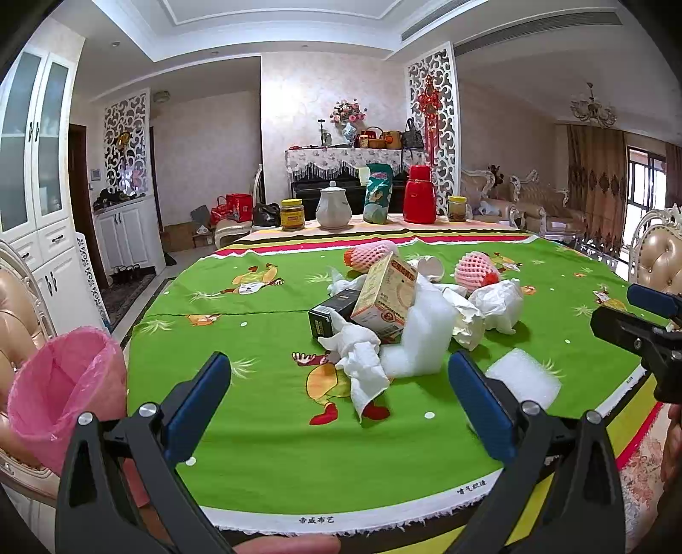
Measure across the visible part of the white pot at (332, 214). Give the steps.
Actual span ≈ 11.6 cm
Edges: (315, 211), (347, 201)
Span in the image = √((347 − 315)² + (211 − 201)²) = 34 px
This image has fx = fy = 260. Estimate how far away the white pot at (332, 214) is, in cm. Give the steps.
Depth = focal length × actual span ÷ span in the image = 260 × 11.6 ÷ 34 = 88.7 cm
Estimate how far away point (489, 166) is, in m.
3.21
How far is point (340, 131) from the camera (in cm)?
261.0
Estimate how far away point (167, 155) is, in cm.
307.8
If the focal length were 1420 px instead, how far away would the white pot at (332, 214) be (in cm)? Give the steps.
Depth = focal length × actual span ÷ span in the image = 1420 × 11.6 ÷ 34 = 484.5 cm
